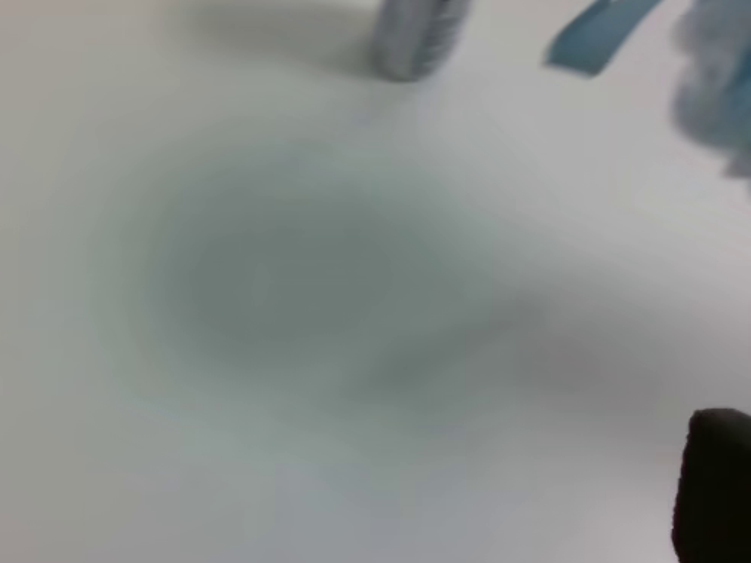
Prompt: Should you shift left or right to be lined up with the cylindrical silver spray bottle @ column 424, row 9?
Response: right

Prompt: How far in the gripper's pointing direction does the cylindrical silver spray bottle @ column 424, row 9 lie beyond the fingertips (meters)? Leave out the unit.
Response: 0.414

